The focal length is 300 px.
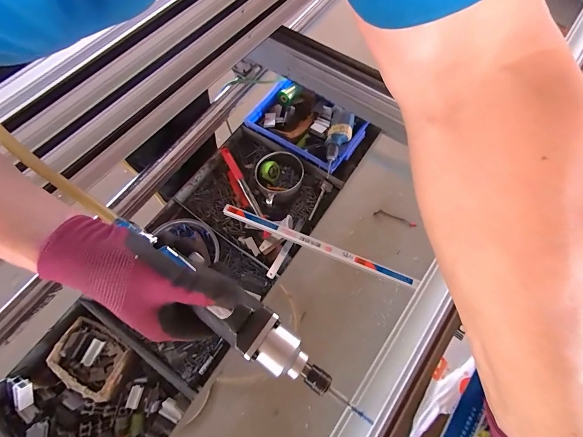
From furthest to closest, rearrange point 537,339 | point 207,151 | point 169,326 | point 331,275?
point 331,275 → point 207,151 → point 169,326 → point 537,339

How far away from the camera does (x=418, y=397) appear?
237 mm

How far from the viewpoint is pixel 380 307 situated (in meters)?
1.33

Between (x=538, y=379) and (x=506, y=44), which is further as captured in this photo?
(x=538, y=379)

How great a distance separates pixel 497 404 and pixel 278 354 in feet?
0.55

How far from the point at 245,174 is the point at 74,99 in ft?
1.71

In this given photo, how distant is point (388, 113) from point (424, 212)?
0.59 meters

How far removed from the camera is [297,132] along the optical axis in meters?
0.99

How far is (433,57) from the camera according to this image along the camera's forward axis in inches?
5.93

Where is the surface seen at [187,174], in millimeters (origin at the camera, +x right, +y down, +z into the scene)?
(-348, -150, 1001)

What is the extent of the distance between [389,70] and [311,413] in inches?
51.52

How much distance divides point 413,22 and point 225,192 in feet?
2.85

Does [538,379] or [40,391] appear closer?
[538,379]

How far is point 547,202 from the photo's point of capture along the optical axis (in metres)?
0.14

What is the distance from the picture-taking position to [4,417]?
73.2 centimetres

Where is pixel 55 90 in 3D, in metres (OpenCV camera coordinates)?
(-0.384, -0.212, 0.489)

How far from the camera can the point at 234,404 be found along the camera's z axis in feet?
3.78

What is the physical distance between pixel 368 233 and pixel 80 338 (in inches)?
47.49

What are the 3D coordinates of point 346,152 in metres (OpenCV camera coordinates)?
(0.169, -0.205, 0.897)

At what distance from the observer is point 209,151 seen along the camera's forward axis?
107.0 cm

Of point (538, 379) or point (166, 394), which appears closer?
point (538, 379)

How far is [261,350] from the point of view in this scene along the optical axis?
0.900ft

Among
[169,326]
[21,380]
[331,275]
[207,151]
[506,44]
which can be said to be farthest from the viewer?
[331,275]
